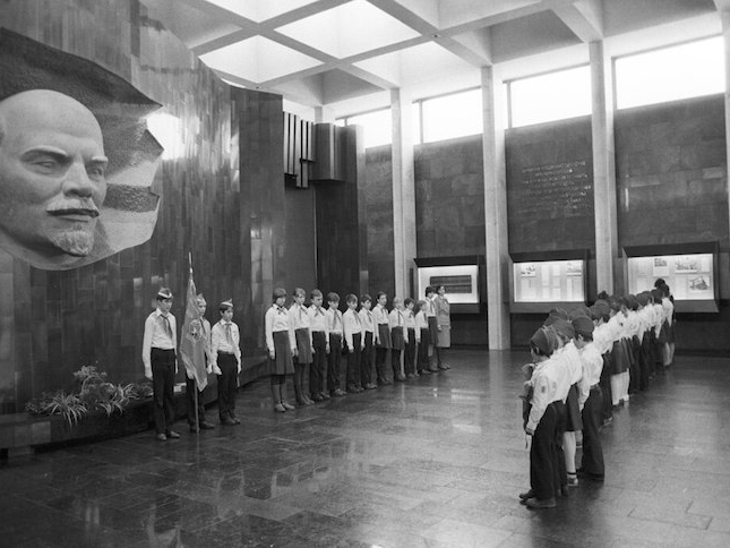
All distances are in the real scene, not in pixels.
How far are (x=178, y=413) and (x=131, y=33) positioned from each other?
17.8ft

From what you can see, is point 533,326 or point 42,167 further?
point 533,326

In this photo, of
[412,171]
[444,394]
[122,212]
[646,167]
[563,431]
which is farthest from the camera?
[412,171]

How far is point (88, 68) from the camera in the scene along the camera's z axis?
8089mm

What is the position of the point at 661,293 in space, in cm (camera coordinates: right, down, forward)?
(595, 40, 1269)

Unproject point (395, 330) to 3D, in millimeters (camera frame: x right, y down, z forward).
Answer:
(587, 1081, 12111)

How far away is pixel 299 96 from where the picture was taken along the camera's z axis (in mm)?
20221

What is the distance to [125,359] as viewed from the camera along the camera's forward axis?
343 inches

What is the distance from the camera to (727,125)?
14301mm

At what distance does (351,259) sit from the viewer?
685 inches

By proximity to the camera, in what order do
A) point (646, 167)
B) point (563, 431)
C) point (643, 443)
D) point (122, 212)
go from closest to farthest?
1. point (563, 431)
2. point (643, 443)
3. point (122, 212)
4. point (646, 167)

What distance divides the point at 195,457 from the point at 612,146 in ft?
44.6

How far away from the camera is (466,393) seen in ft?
34.1

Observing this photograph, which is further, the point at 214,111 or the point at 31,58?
the point at 214,111

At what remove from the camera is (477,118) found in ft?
62.5

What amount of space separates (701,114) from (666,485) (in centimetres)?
1276

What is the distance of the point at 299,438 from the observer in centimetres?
745

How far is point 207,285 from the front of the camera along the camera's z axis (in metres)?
11.2

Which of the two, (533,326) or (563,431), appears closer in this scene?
(563,431)

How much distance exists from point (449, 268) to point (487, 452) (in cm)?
1226

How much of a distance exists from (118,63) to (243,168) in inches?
205

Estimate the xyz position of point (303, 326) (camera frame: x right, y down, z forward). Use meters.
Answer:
(-0.95, 0.82, 9.72)

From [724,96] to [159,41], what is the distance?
1258 centimetres
